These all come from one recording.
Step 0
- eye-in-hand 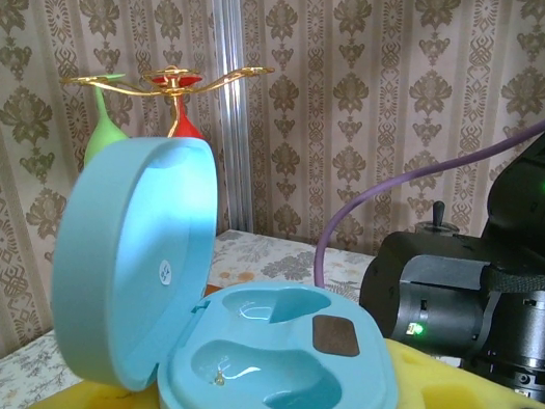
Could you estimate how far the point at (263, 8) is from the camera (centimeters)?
79.5 centimetres
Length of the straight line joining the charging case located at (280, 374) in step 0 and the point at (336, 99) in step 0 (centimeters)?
74.9 centimetres
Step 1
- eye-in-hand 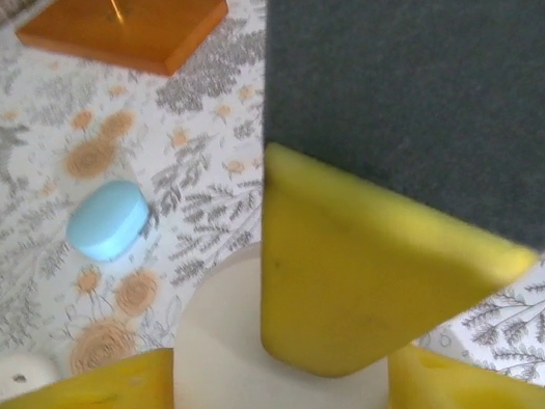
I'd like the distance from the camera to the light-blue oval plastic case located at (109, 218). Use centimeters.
27.4 centimetres
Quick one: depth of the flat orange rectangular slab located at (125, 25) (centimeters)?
44.0 centimetres
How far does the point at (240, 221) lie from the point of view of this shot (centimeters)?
29.0 centimetres
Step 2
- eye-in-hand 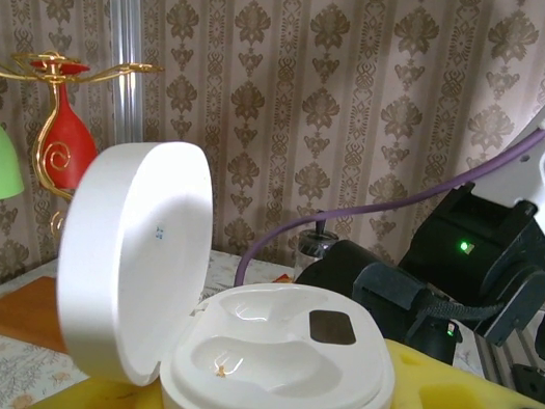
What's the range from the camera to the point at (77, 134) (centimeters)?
56.7 centimetres
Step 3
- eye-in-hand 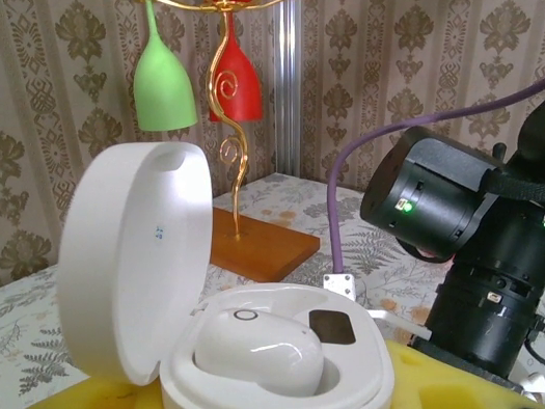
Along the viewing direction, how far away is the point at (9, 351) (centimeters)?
39.8 centimetres
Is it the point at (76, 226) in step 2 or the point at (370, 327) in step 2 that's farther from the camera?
the point at (370, 327) in step 2
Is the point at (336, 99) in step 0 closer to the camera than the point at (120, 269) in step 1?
no
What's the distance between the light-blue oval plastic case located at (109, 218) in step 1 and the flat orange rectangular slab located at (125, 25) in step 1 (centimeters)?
26.7 centimetres
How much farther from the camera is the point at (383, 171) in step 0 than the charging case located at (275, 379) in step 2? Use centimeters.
70.6 centimetres
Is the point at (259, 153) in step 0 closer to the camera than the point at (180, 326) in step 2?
no
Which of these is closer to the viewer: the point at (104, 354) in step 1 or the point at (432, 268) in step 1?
the point at (432, 268) in step 1
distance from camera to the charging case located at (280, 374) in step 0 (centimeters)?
6.9 centimetres
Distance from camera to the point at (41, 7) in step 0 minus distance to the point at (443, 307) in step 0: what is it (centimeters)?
30.8 centimetres
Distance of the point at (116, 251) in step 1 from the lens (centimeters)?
27.7 centimetres
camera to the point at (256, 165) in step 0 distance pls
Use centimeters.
90.9 centimetres
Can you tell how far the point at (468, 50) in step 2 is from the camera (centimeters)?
64.2 centimetres
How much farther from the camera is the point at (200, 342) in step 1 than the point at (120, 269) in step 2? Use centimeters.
2.1 centimetres
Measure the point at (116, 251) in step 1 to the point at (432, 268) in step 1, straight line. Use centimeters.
26.2 centimetres
